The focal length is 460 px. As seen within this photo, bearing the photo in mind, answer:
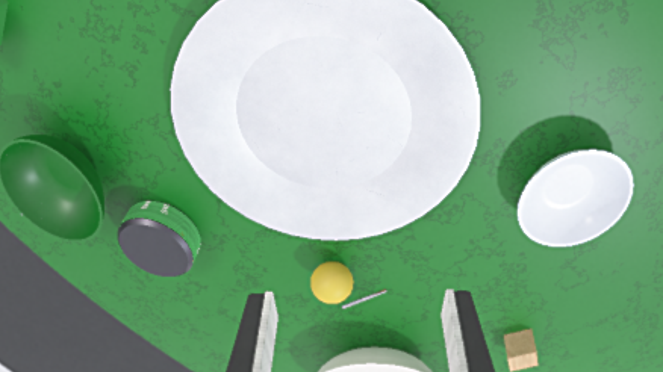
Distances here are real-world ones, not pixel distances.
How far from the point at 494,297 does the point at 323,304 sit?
0.195 meters

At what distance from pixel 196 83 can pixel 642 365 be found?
0.748 meters

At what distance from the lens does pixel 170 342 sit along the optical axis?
0.631m

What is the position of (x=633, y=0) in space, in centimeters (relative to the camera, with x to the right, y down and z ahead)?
(22.4, -13.5, 27.4)

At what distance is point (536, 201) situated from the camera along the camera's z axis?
393 mm

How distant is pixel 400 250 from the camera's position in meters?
0.456

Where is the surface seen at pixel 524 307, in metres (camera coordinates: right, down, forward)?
(0.225, 0.146, 0.502)

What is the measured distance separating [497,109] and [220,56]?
21.8cm

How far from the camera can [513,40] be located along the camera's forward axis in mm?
309

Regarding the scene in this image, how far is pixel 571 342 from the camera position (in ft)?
1.798

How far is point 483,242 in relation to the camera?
440 mm

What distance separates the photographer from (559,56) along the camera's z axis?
31.2 cm

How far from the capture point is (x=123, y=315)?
60.2 cm
